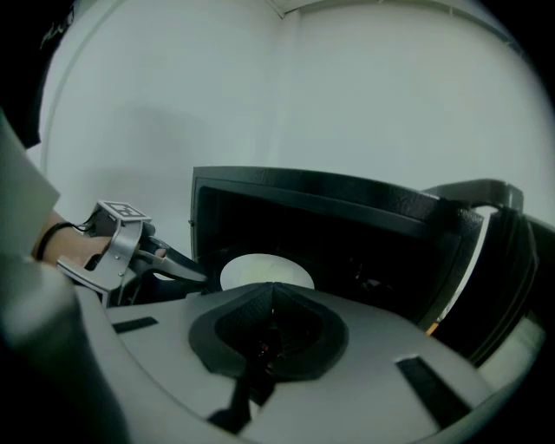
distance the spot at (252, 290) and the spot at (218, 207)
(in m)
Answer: 0.197m
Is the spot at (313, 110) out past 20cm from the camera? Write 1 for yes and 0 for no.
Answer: 1
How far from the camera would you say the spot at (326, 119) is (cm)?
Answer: 49.1cm
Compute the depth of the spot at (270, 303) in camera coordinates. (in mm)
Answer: 96mm
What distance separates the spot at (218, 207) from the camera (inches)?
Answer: 9.5in
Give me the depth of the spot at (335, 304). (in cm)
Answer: 6.8cm
